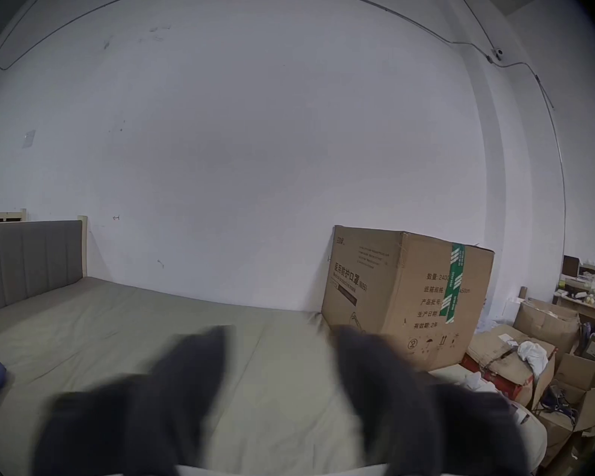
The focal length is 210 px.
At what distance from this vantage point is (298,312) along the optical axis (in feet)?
3.671

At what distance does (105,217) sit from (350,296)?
141.2cm

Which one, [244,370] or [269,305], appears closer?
[244,370]

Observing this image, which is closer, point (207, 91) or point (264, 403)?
point (264, 403)

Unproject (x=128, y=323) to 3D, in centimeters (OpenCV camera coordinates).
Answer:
(-65.1, 33.8, 61.1)

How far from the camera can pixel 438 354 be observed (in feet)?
2.041

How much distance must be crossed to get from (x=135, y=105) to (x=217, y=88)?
21.57 inches

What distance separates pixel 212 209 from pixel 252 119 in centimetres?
54.7

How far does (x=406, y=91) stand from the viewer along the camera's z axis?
115.9cm

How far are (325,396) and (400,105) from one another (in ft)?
5.301

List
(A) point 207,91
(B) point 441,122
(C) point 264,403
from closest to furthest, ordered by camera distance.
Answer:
1. (C) point 264,403
2. (A) point 207,91
3. (B) point 441,122

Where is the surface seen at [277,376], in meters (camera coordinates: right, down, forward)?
(-0.054, 0.424, 0.562)

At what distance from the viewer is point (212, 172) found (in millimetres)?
1027

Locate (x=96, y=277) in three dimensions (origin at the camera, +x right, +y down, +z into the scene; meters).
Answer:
(-1.268, 0.252, 0.927)

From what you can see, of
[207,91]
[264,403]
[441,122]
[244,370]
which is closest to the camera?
[264,403]

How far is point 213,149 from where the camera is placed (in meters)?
1.017

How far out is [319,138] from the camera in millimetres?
1102

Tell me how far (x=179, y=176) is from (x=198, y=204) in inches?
7.74

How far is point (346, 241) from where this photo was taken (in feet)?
3.228

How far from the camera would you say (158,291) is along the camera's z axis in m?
1.015

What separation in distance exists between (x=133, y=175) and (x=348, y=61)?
152.9cm

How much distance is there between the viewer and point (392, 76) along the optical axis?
1.139 metres

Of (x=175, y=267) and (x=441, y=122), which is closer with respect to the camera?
(x=175, y=267)
